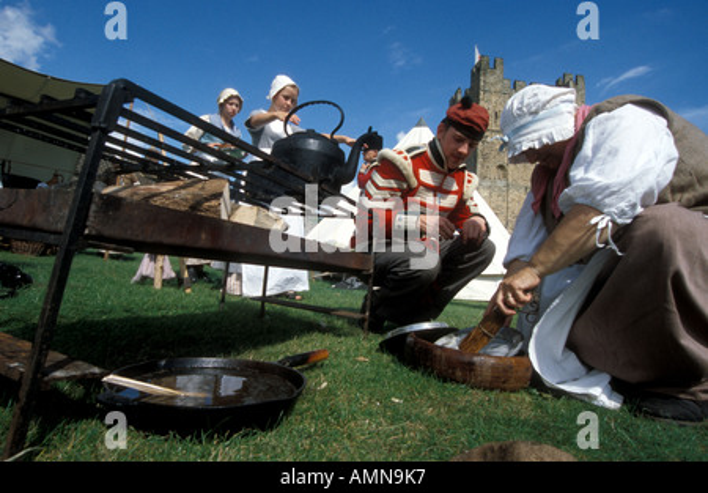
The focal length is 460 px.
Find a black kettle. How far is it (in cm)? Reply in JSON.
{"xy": [320, 151], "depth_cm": 162.6}
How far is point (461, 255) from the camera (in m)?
1.848
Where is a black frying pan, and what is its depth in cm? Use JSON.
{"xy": [216, 391], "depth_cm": 93.8}
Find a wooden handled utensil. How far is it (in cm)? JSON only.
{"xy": [148, 386], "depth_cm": 81.6}
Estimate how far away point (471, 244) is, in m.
1.808
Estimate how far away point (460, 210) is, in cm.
192.6
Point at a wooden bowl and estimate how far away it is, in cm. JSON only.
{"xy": [468, 366], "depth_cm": 111.7}
